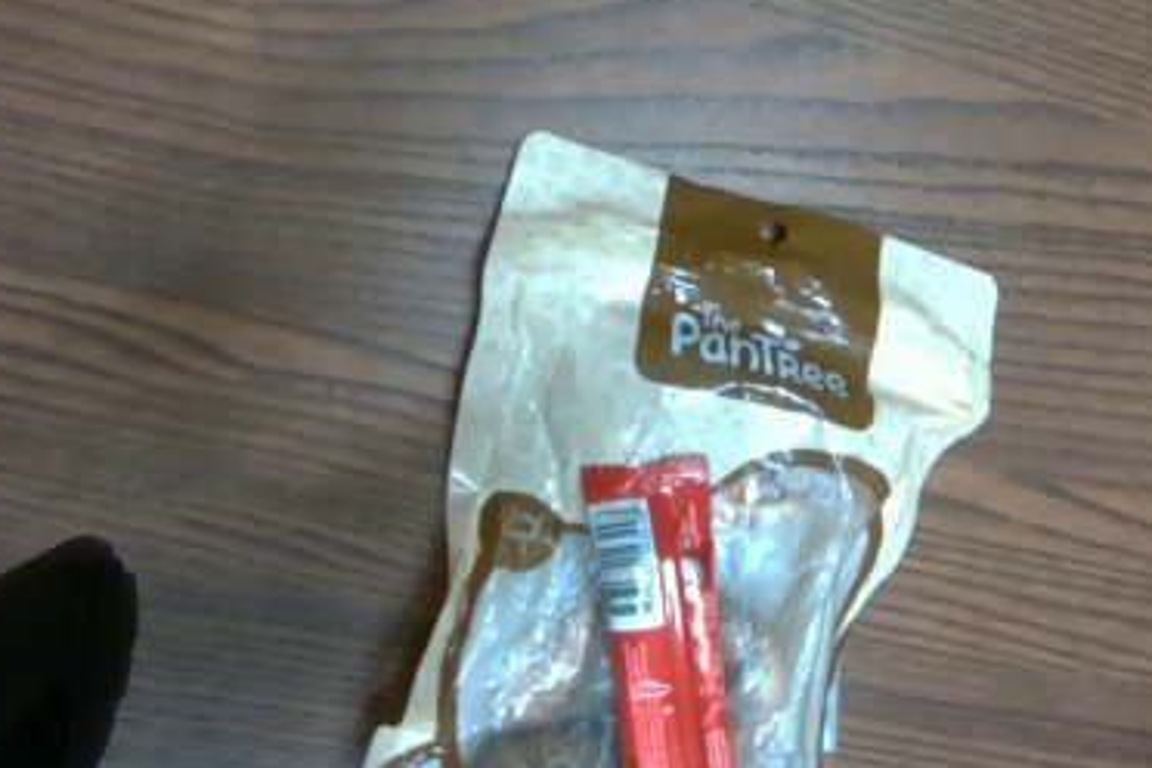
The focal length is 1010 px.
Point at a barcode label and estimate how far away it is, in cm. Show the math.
Position in the image: (620, 518)
Opposite edges: (617, 503), (638, 629)
Apparent span = √((638 - 617)² + (629 - 503)²) = 128 px
True span ≈ 3.2 cm
Distance = focal length · true span / apparent span = 1010 · 3.2 / 128 = 25.2 cm
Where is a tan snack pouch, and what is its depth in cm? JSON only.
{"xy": [716, 326], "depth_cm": 27.7}
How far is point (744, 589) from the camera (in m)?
0.273
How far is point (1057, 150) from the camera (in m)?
0.328
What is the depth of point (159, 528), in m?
0.265
